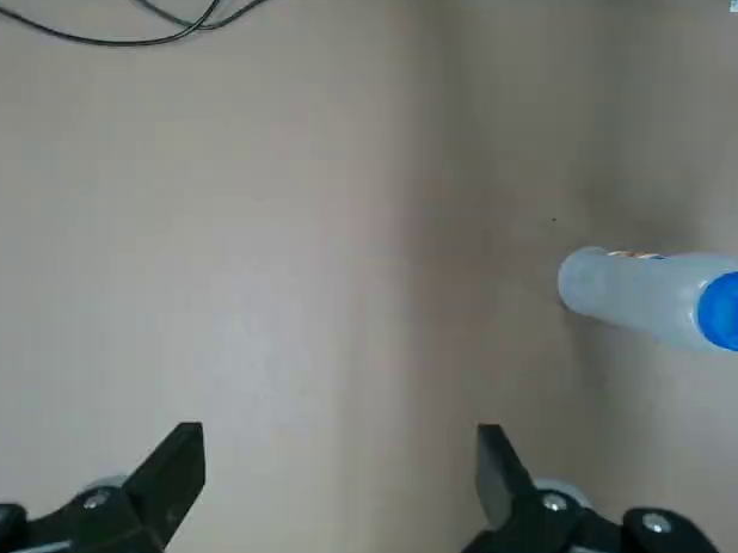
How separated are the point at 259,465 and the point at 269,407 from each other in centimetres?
7.8

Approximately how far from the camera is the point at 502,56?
1.875 feet

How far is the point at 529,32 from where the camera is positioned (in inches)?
22.45

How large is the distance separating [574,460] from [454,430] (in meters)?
0.17

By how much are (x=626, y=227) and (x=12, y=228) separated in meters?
0.77

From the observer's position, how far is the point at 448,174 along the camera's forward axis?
22.87 inches

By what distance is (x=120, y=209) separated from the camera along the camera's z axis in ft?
1.86

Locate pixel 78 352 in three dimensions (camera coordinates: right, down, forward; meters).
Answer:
(-0.367, 0.096, 0.577)

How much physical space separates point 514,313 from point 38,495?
65.7cm

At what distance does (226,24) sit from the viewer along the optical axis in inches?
21.82

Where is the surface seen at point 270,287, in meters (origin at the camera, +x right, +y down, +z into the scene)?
(-0.124, 0.014, 0.582)

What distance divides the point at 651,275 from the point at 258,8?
523 mm

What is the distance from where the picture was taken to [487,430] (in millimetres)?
132

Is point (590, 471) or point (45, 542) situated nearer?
point (45, 542)

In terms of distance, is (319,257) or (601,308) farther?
(319,257)

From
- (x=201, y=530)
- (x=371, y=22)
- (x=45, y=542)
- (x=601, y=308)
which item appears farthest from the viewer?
(x=201, y=530)

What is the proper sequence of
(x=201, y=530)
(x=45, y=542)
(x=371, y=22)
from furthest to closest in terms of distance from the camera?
(x=201, y=530), (x=371, y=22), (x=45, y=542)

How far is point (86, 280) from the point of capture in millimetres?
571

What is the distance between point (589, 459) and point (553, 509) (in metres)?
0.62

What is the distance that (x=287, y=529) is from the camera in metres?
0.61

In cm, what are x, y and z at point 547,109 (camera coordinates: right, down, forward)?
(22.3, -20.9, 57.9)

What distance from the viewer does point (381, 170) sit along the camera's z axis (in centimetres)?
57.6
